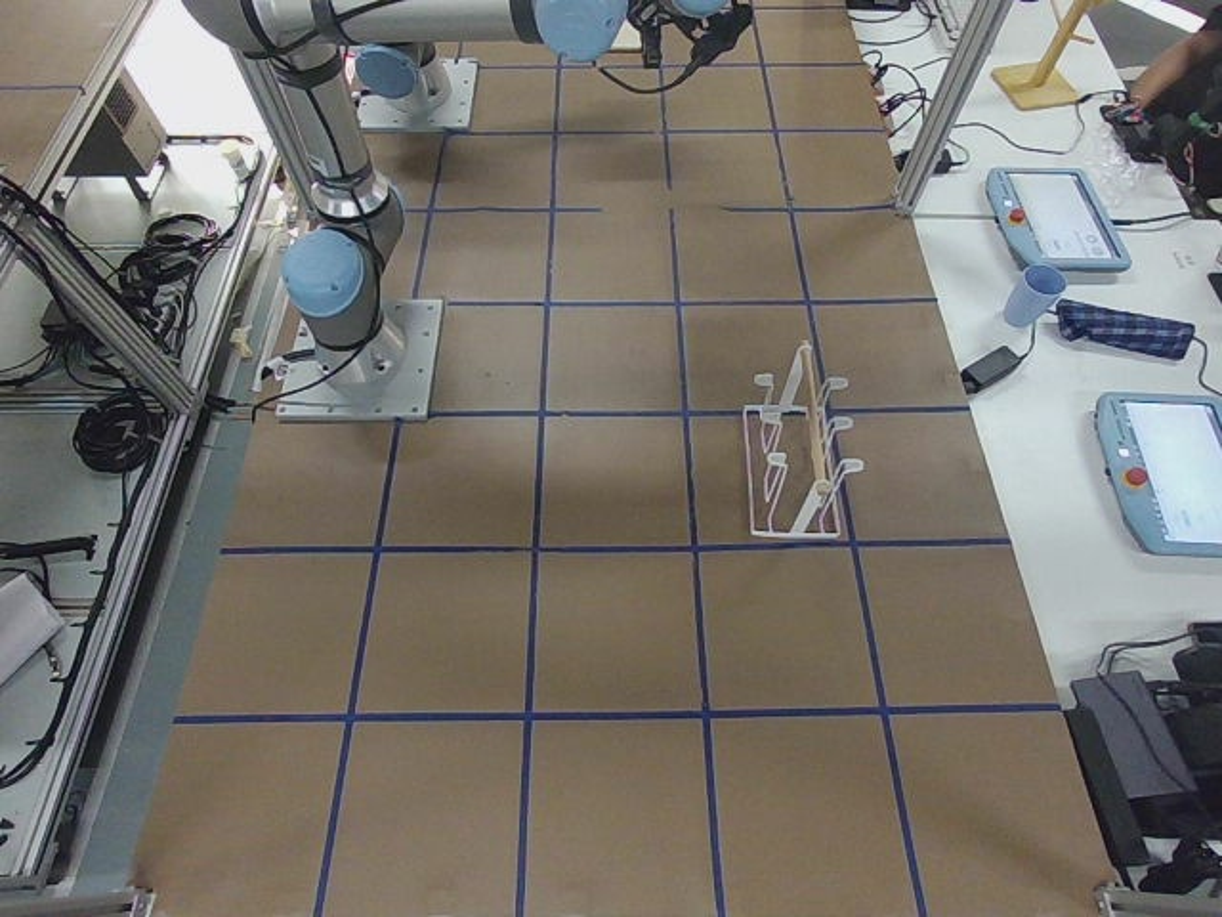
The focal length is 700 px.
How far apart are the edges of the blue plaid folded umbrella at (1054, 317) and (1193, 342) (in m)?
0.246
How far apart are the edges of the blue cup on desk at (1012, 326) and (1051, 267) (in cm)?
12.8
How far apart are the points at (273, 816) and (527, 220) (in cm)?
108.5
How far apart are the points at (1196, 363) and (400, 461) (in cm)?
145.5
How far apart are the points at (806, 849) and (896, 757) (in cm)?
16.6
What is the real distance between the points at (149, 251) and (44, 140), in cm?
78.0
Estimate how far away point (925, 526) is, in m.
1.077
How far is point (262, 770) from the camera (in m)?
0.915
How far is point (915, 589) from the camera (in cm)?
102.7
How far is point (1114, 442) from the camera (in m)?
1.192
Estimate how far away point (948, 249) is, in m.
1.467
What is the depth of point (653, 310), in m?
1.297
